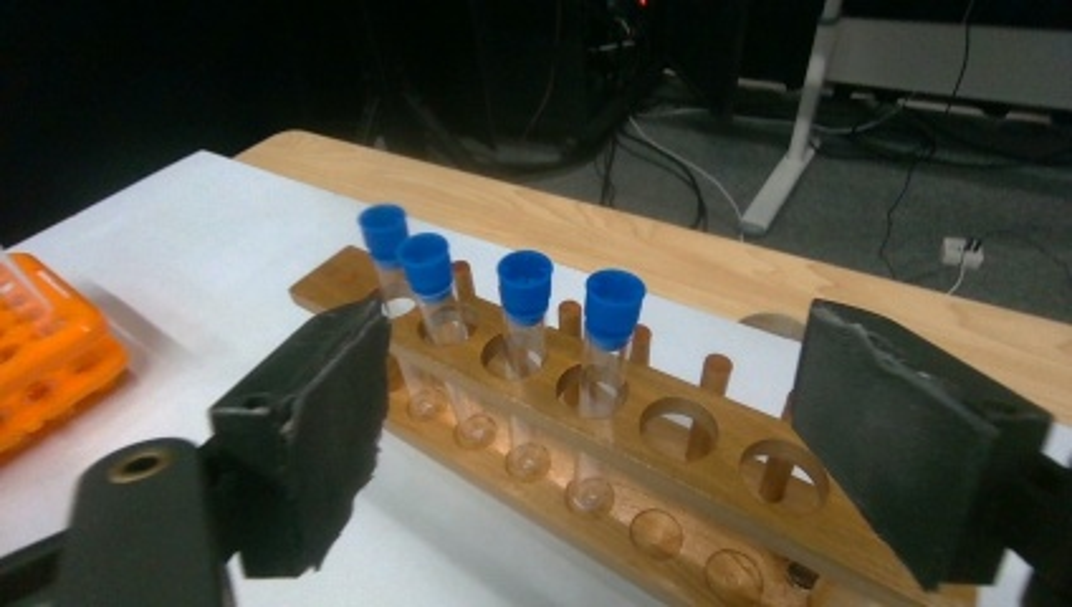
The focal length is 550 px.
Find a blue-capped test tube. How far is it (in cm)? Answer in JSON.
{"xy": [615, 292], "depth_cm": 15.4}
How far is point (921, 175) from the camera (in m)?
1.480
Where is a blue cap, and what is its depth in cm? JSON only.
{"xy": [527, 269], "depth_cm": 16.3}
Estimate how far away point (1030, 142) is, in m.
1.522
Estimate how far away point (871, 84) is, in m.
1.366
